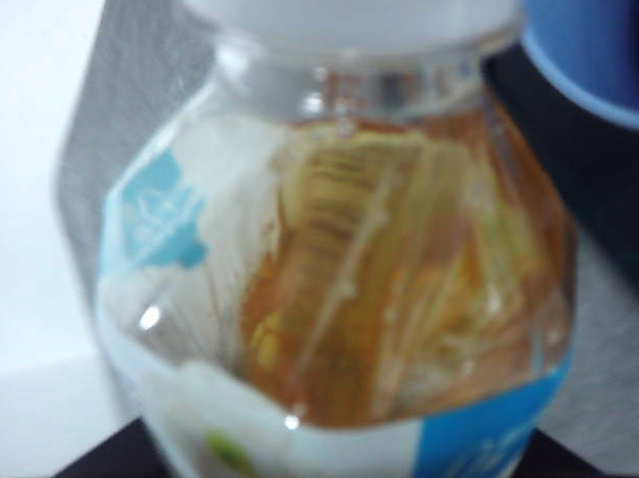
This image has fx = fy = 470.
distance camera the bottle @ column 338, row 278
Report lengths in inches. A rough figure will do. About 7 in
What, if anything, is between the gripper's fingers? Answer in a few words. a clear plastic bottle
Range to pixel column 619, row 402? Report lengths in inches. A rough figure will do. About 8 in
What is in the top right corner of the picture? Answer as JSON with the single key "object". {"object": "blue object with a curved rim"}
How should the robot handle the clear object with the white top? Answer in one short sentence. Grip it firmly around the body without squeezing too hard, and keep it upright.
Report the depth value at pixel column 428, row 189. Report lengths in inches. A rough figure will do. About 8 in
